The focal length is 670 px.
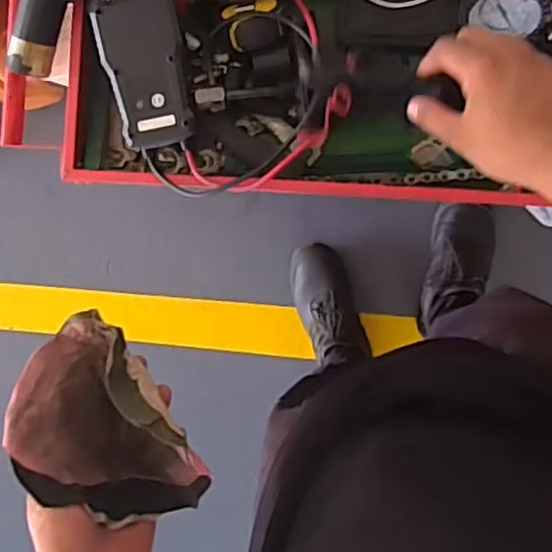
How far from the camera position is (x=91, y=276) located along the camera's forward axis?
61.58 inches

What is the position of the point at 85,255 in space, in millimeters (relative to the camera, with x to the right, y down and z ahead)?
(-451, -50, 1556)

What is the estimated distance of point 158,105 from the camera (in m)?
0.617

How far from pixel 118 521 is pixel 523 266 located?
1.000m

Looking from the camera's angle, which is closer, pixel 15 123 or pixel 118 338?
pixel 118 338

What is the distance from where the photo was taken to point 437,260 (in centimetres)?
131.4

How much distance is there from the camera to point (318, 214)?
143.0 centimetres

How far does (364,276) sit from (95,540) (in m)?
1.019

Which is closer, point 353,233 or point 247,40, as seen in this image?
point 247,40

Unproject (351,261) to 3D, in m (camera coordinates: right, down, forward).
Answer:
(0.150, -0.038, 1.441)

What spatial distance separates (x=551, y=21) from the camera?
1.927ft

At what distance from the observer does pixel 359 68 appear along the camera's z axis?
1.773ft

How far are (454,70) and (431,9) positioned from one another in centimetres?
15.7

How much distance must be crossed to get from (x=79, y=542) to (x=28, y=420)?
9.0 cm

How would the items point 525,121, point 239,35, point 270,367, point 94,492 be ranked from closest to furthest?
point 525,121 → point 94,492 → point 239,35 → point 270,367

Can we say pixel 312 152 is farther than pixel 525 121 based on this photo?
Yes

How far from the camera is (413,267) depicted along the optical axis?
140.1 cm

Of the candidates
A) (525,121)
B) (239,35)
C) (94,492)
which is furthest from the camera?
(239,35)

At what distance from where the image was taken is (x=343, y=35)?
0.660m

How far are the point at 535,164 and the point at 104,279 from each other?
121.9 cm

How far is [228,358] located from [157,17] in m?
0.891

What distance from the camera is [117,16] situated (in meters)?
0.595

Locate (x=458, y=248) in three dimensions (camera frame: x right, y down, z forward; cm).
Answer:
(33.5, -6.0, 131.7)
